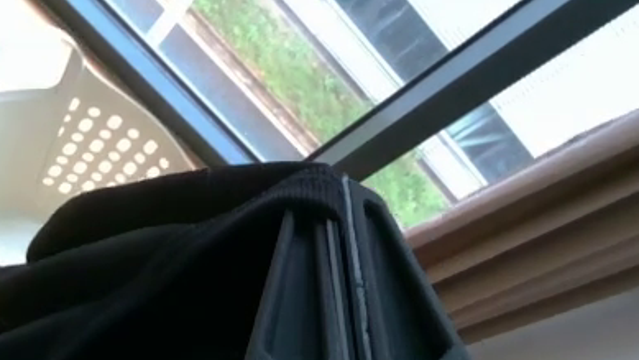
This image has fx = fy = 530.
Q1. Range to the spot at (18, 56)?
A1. Roughly 755 mm

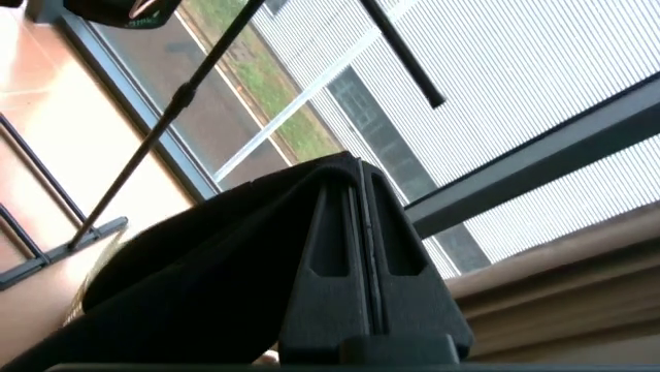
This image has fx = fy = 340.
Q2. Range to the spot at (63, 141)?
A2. Roughly 1027 mm

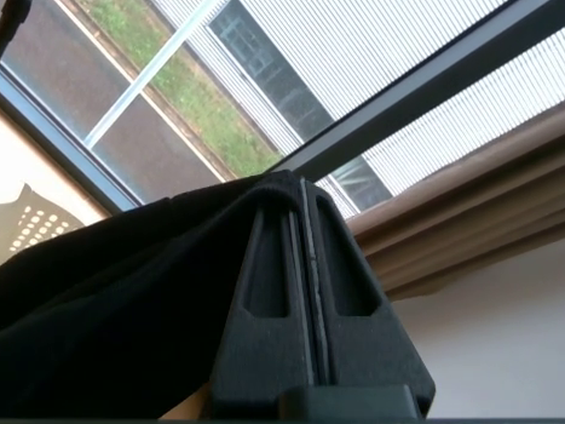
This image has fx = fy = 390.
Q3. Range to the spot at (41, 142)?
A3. Roughly 1144 mm

